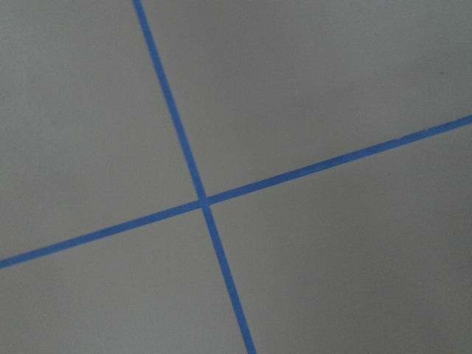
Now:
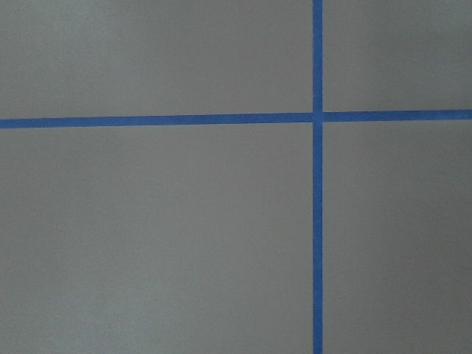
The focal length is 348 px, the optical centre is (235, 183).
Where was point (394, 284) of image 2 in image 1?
[334, 290]
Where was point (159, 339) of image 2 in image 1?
out of view
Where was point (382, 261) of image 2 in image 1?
[319, 271]
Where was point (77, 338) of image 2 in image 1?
out of view
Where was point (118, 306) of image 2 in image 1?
out of view
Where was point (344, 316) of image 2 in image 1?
[294, 330]
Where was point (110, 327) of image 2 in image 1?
out of view
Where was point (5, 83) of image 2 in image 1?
out of view
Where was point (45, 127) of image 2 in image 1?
out of view
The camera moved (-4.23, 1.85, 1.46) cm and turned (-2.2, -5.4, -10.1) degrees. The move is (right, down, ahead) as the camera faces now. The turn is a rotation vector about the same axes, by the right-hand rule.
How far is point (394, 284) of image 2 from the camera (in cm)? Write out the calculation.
Same point in image 1: (334, 290)
Lens distortion: small
Corrected for the turn = (334, 290) rotated by (2.2, 5.4, 10.1) degrees = (349, 297)
Parallax in x = 349 - 394 = -45 px
Pixels from centre = 349 - 235 = 114 px
Depth = (focal length * move right - pixels from centre * move ahead) / parallax = (348 * (-4.23) - 114 * 1.46) / (-45) = (-1472.04 - 166.44) / (-45) = -1638.48 / (-45) = 36.4 cm
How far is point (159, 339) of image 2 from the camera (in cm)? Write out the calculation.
Same point in image 1: out of view, so can't triangulate
Depth by eye ~ 38.2 cm
